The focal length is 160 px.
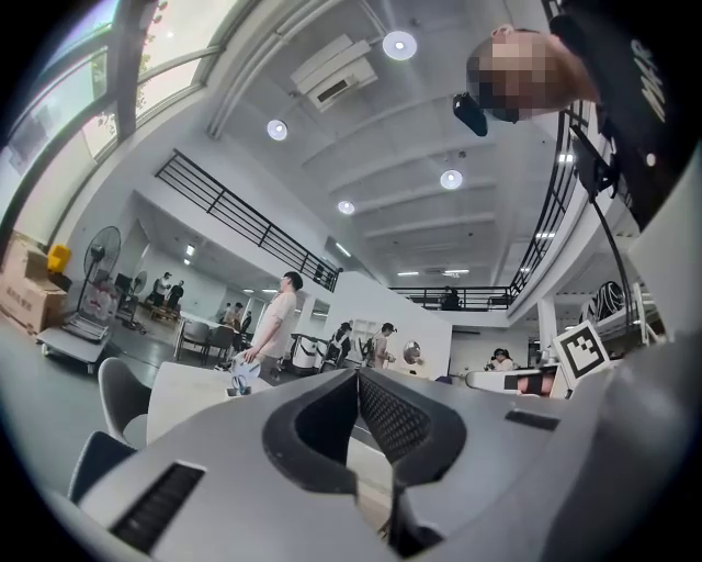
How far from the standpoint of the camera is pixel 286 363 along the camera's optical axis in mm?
3615

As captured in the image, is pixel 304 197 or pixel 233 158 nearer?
pixel 233 158

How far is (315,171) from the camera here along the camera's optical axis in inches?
181.57

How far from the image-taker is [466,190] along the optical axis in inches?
153.07

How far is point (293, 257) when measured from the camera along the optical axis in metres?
4.624

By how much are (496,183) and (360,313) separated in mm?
5378

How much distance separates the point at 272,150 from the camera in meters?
3.703

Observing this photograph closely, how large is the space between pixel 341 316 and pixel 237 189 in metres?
4.417

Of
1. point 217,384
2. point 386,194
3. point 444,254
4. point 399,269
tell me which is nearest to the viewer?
point 217,384

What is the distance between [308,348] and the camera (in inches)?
150.82

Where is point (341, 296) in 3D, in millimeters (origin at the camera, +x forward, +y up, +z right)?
(5211, -447, -425)

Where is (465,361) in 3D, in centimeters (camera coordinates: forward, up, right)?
(431.3, -246.7, 345.5)

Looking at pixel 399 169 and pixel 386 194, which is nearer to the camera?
pixel 399 169

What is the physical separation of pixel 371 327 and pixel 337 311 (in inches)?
51.19

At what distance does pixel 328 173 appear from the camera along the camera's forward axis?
4622mm

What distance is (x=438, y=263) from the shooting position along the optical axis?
7.296 meters

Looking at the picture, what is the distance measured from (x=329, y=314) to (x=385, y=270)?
4.783 metres

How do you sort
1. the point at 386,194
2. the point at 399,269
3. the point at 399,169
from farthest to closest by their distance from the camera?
the point at 399,269, the point at 386,194, the point at 399,169

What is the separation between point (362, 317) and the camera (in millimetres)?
4511

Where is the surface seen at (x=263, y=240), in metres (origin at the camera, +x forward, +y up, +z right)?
(3.809, 1.067, -2.313)

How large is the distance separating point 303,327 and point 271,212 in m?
3.332

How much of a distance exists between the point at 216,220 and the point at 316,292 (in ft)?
10.731

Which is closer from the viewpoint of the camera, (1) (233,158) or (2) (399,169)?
(1) (233,158)
